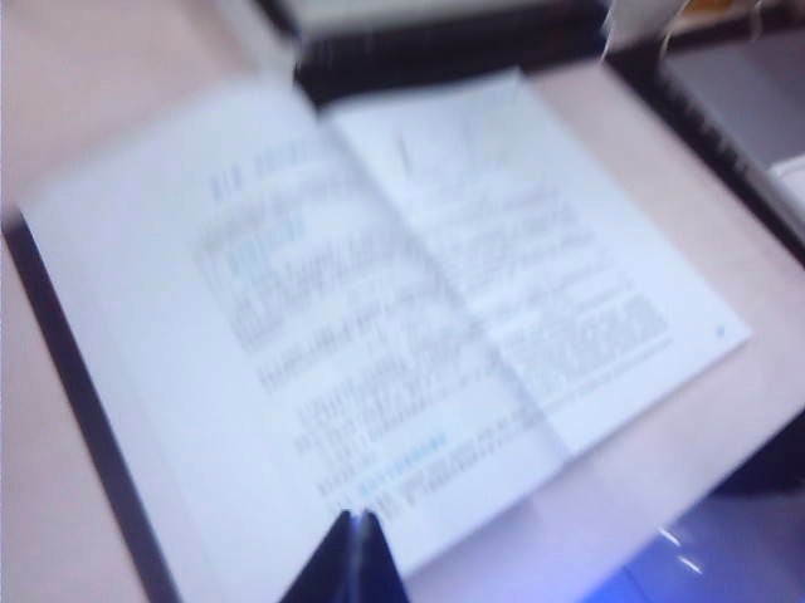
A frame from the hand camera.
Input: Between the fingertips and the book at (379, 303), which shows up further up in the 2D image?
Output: In the 2D image, the book at (379, 303) appears further up.
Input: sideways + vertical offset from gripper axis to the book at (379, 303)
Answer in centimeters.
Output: The sideways and vertical offset from the gripper's axis to the book at (379, 303) is 0.8 cm left and 4.9 cm down.
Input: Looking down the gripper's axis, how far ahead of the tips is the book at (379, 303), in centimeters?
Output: To be level with the book at (379, 303), the gripper must still advance 16.6 cm.
